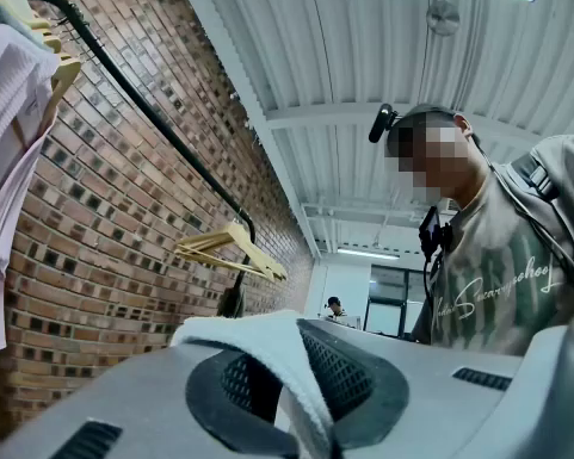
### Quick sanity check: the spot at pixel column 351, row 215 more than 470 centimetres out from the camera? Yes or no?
no

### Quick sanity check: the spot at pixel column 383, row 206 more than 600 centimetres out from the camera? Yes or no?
no

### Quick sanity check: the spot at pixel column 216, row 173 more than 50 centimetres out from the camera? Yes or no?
yes

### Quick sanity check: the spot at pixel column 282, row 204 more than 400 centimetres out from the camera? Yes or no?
no

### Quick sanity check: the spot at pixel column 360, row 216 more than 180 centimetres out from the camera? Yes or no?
yes

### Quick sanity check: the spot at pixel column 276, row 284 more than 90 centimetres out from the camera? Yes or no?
yes

